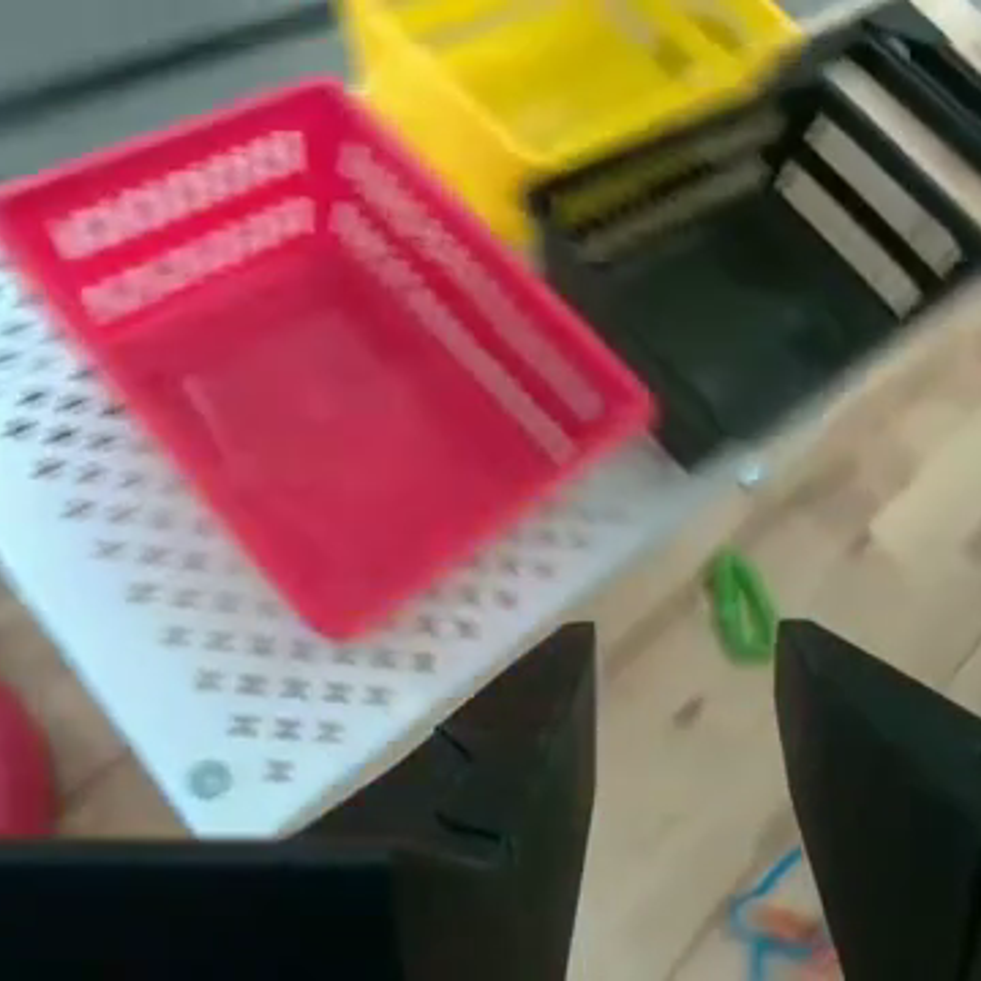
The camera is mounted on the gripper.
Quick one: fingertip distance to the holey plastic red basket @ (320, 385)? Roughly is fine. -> The fingertips are 22 centimetres from the holey plastic red basket @ (320, 385).
